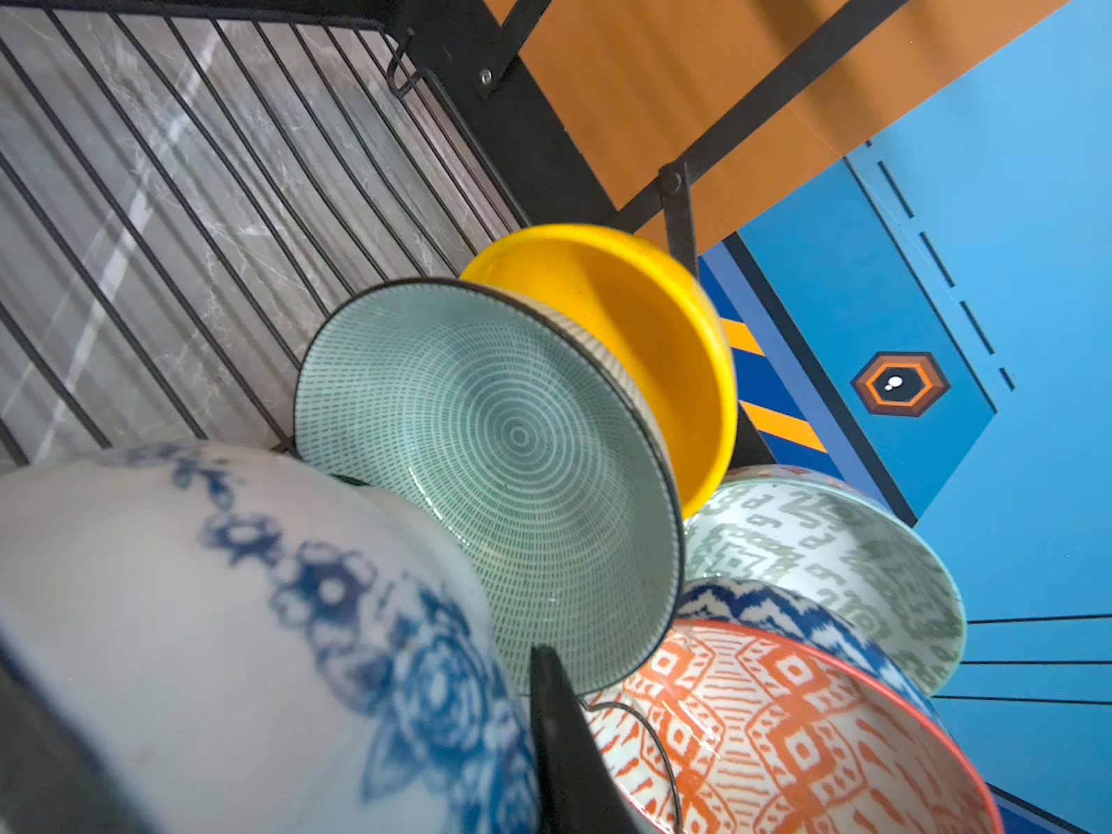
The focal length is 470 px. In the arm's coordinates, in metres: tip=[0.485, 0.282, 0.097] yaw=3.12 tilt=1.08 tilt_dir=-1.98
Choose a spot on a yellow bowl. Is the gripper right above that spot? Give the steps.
Yellow bowl: pixel (589, 270)
Going straight down, the gripper lands at: (346, 670)
Offset right in the image ≈ 0.031 m
Offset up in the image ≈ 0.108 m
Image right, in the arm's axes = (cos(yaw), sin(yaw)) = (cos(3.12), sin(3.12)) = (-1.000, 0.022)
Image up, in the arm's axes = (-sin(yaw), cos(yaw)) = (-0.022, -1.000)
Move = offset right × image right + offset up × image up = 0.031 × (-1.000, 0.022) + 0.108 × (-0.022, -1.000) = (-0.033, -0.107) m
Goal = tip + move = (0.485, 0.282) + (-0.033, -0.107) = (0.452, 0.175) m
Length of the move = √((-0.033)² + (-0.107)²) = 0.112 m
Lined up (within 0.02 m)? 0.112 ≥ 0.02, so no
